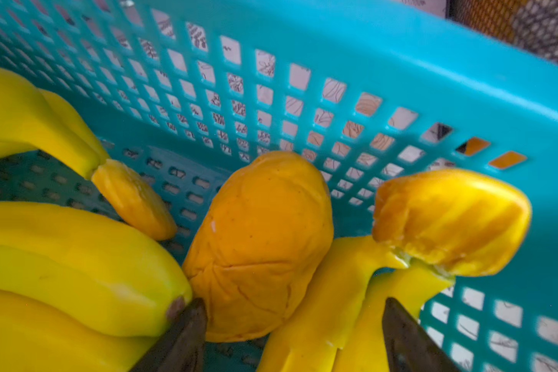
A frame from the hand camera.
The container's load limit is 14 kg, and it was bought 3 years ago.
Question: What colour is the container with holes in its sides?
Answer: The container is blue.

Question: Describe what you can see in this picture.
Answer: The camera looks down into a blue plastic basket with many small holes in its sides. Inside are yellow bananas at the left and lower right, with a rounded orange-yellow item between them. Two dark gripper fingers reach in from the bottom edge.

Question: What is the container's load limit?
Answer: 14 kg

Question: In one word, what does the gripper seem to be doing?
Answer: Grasping

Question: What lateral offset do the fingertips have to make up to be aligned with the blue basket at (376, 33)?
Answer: right by 2.0cm

